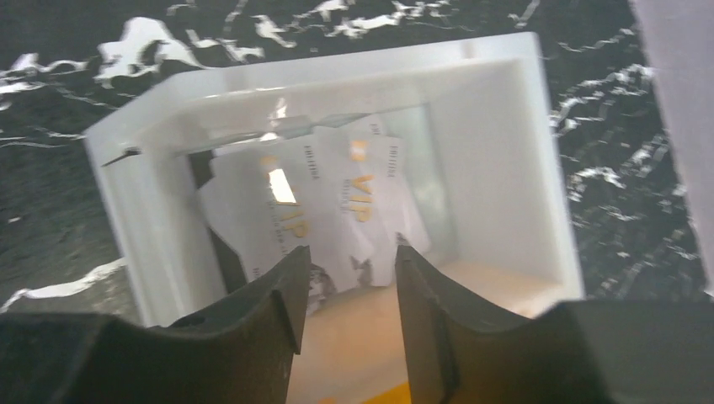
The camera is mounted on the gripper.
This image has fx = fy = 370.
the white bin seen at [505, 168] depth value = 17.3 centimetres
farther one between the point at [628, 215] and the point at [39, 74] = the point at [628, 215]
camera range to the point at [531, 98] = 15.3 centimetres
